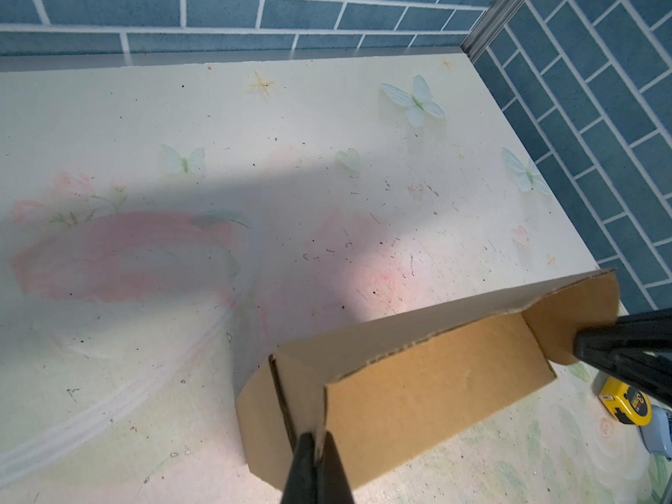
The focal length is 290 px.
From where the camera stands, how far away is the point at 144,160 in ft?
0.897

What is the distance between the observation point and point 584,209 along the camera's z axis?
24.03 inches

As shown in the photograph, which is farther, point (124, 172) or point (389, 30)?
point (389, 30)

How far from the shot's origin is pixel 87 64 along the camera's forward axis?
293 mm

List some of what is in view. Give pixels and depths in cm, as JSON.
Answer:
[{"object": "yellow tape measure", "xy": [628, 402], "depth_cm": 41.2}]

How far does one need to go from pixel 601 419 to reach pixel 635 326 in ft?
1.318

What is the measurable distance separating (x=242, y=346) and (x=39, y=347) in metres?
0.144

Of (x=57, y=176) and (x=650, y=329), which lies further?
(x=57, y=176)

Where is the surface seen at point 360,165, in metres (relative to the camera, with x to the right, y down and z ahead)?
(0.029, -0.102, 0.393)

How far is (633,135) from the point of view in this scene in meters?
0.539

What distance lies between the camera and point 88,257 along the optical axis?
0.224 m

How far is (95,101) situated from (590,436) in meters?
0.679

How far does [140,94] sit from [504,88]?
672 mm

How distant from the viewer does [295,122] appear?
373 mm

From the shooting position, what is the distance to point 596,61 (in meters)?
0.551

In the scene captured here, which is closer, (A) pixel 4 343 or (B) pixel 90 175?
(A) pixel 4 343

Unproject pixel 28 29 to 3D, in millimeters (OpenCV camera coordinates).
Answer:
(-288, -194, 268)

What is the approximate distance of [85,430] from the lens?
183 mm
